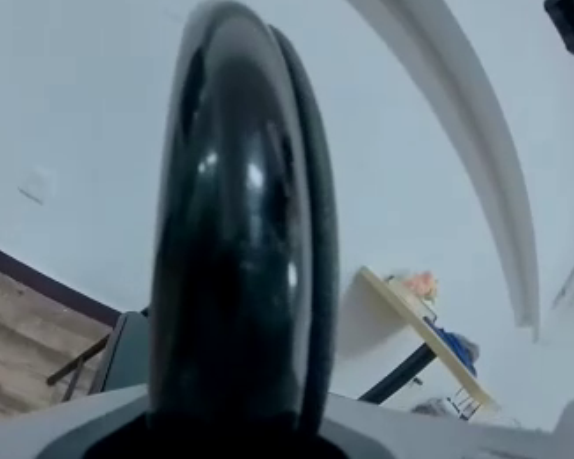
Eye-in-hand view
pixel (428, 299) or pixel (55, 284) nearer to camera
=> pixel (55, 284)
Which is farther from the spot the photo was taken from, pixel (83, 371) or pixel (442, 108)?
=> pixel (442, 108)
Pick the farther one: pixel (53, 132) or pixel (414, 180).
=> pixel (414, 180)
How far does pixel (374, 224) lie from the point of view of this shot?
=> 102.6 cm
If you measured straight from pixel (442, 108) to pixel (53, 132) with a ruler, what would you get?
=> 129.1 cm
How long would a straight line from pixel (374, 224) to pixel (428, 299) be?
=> 41.3 cm
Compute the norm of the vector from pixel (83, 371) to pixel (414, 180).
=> 131.2 cm
